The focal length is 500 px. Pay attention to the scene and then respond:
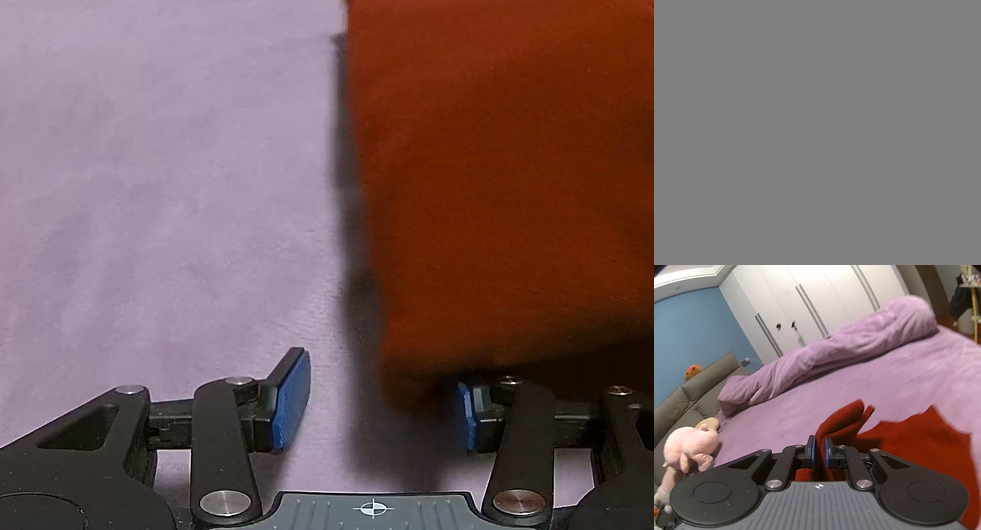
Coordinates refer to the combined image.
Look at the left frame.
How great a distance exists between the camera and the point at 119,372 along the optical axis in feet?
0.55

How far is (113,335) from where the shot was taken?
6.87 inches

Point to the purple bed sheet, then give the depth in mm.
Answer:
(91, 173), 220 mm

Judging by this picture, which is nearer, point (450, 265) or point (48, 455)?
point (48, 455)

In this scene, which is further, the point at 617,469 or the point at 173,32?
the point at 173,32

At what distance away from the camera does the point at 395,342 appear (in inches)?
5.00

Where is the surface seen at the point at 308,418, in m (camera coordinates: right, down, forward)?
(-0.007, 0.054, 0.169)

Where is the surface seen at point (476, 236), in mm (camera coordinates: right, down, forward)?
(39, -7, 127)

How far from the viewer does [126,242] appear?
200 mm

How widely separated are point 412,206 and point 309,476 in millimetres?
95

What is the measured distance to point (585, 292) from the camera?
0.11m

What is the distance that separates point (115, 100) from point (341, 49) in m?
0.15

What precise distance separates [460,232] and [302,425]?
0.09 metres

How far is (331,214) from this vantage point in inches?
8.90

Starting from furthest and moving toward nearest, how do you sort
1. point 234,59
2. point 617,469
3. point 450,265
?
point 234,59 > point 450,265 > point 617,469

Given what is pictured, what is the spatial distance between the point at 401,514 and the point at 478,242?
8.2 cm

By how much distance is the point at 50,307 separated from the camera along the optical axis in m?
0.18

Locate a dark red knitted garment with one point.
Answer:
[563, 173]

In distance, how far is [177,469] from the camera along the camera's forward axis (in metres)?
0.14
